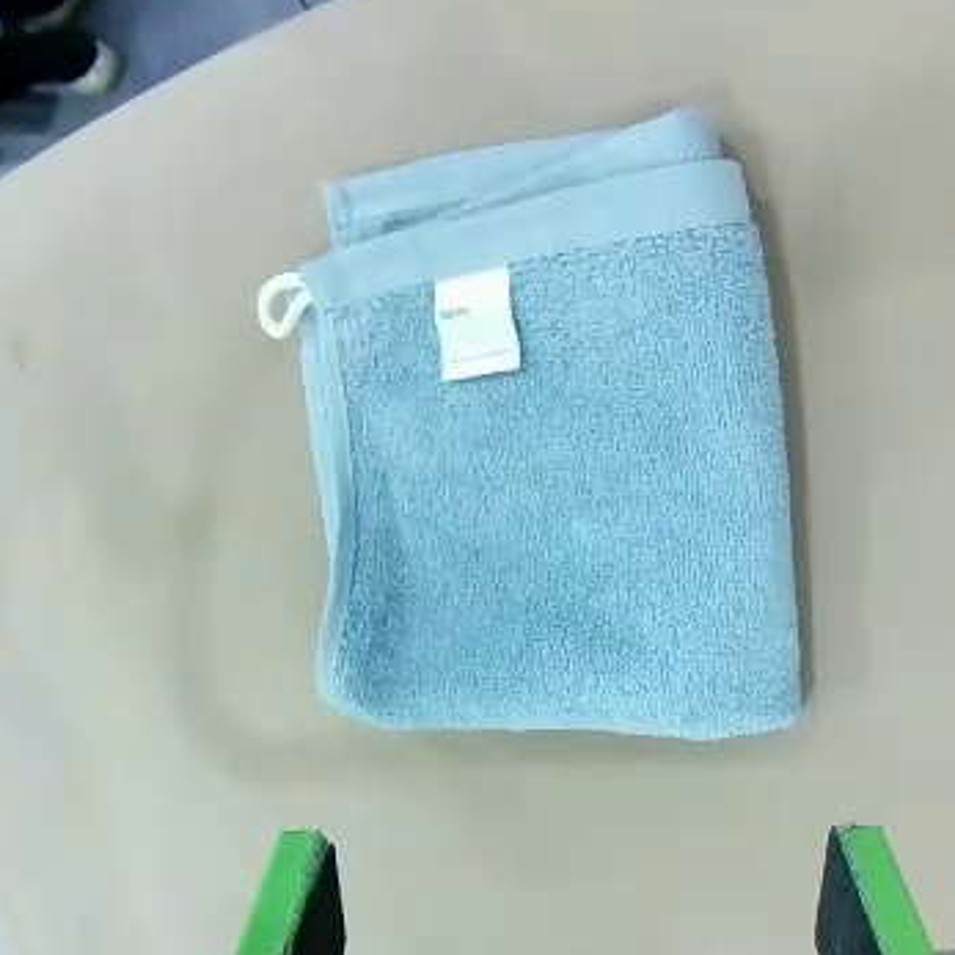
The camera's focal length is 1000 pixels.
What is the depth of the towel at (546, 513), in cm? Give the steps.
True span ~ 19.6 cm
Edges: (491, 149), (579, 726)
Span in the image = sqrt((579 - 491)**2 + (726 - 149)**2) = 584 px
Distance = focal length * true span / span in the image = 1000 * 19.6 / 584 = 33.6 cm
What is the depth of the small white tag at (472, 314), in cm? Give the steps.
True span ~ 3.4 cm
Edges: (467, 275), (482, 376)
Span in the image = sqrt((482 - 467)**2 + (376 - 275)**2) = 102 px
Distance = focal length * true span / span in the image = 1000 * 3.4 / 102 = 33.3 cm
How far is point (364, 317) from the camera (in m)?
0.344
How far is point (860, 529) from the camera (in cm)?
28.5
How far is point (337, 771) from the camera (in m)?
0.421
